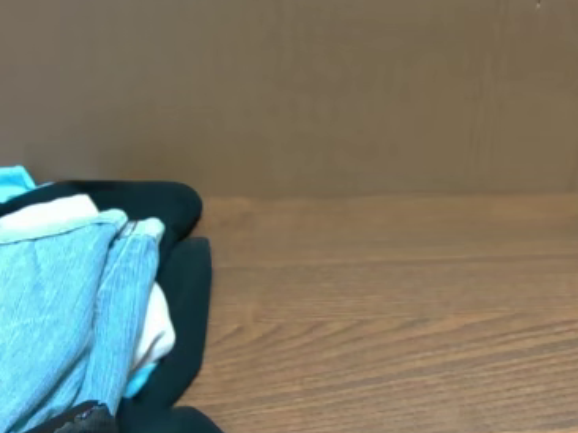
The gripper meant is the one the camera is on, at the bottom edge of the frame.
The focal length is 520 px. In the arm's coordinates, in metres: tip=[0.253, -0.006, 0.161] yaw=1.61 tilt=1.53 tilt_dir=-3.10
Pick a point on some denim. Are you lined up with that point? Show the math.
Denim: pixel (3, 308)
Spot straight below the gripper: below the image
Gap right in the image ≈ -0.249 m
Gap up in the image ≈ 0.226 m
Image right, in the arm's axes = (cos(yaw), sin(yaw)) = (cos(1.61), sin(1.61)) = (-0.039, 0.999)
Image up, in the arm's axes = (-sin(yaw), cos(yaw)) = (-0.999, -0.039)
Move = gap right × image right + gap up × image up = -0.249 × (-0.039, 0.999) + 0.226 × (-0.999, -0.039) = (-0.216, -0.258) m
Goal = tip + move = (0.253, -0.006) + (-0.216, -0.258) = (0.037, -0.264) m
Distance to move = √((-0.216)² + (-0.258)²) = 0.336 m
Lined up (within 0.02 m)? 0.336 ≥ 0.02, so no
